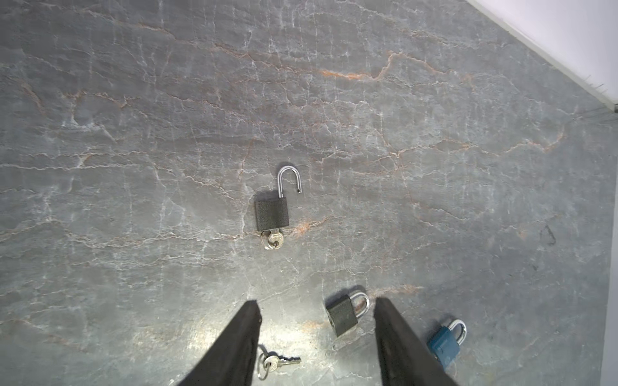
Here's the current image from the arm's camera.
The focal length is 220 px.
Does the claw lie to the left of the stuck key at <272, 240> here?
no

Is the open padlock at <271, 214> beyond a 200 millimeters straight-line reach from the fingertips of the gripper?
no

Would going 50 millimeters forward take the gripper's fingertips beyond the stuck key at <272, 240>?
no

